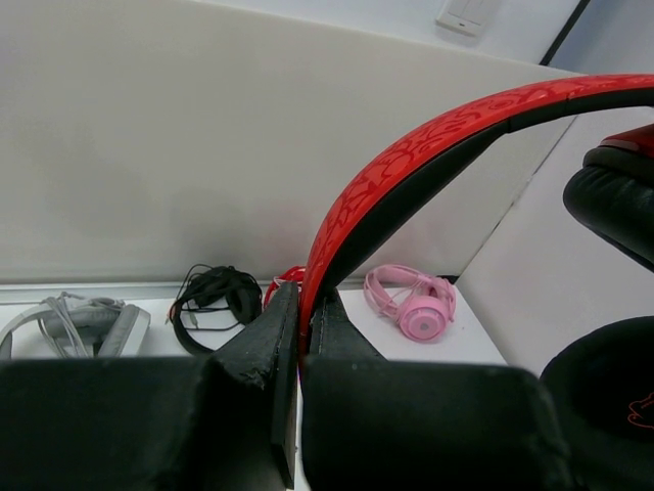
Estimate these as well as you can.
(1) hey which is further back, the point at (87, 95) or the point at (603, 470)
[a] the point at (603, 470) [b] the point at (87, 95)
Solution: [b] the point at (87, 95)
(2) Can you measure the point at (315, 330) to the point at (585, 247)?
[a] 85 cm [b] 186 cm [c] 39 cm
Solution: [a] 85 cm
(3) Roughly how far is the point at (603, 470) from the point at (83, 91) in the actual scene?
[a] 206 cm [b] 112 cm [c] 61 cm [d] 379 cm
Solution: [c] 61 cm
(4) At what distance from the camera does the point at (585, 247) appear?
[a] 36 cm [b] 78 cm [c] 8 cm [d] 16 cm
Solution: [b] 78 cm
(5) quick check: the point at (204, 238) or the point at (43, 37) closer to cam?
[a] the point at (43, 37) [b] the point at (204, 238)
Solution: [a] the point at (43, 37)
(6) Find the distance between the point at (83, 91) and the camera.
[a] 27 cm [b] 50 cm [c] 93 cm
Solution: [b] 50 cm
